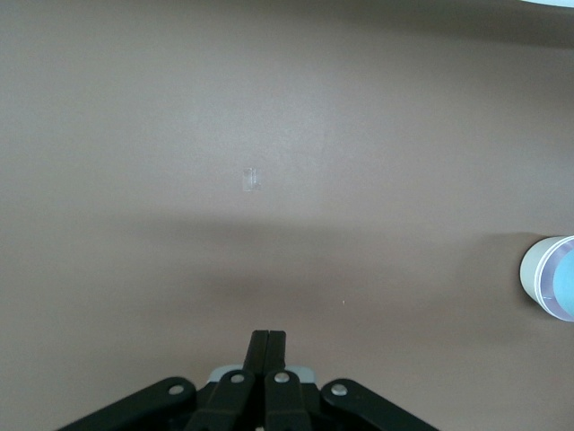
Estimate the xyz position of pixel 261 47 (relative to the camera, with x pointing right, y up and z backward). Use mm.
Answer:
(-36, 219, -440)

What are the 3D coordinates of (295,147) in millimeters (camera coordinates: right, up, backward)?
(8, 95, -461)

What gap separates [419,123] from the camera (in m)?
0.47

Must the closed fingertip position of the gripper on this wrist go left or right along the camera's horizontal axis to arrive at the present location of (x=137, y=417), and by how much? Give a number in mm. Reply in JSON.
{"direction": "left", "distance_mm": 32}

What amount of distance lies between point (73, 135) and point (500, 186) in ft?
1.89

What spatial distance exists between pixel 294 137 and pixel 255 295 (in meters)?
0.22

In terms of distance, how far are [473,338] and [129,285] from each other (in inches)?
19.77

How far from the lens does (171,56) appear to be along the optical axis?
1.426 ft

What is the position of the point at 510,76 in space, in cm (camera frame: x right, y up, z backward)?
(29.7, 19.2, -46.3)

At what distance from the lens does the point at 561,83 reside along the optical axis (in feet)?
1.54

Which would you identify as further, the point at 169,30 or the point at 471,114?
the point at 471,114

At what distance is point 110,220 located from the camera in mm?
458

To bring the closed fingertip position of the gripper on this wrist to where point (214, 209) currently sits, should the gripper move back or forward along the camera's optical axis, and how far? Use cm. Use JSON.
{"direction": "forward", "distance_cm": 30.0}

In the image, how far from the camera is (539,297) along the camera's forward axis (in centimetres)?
46.7

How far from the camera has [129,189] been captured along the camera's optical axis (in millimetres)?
455

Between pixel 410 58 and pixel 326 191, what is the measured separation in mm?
205

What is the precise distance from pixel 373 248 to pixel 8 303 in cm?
50.0

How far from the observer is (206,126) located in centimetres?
45.0

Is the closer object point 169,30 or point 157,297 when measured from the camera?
point 169,30

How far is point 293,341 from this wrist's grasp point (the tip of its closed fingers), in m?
0.35

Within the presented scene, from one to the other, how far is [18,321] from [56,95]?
0.30 meters

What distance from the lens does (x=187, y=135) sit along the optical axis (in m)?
0.45

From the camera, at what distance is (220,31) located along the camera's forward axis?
434 millimetres

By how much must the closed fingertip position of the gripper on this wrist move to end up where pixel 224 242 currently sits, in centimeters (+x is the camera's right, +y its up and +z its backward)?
(-7.8, 3.0, -30.7)
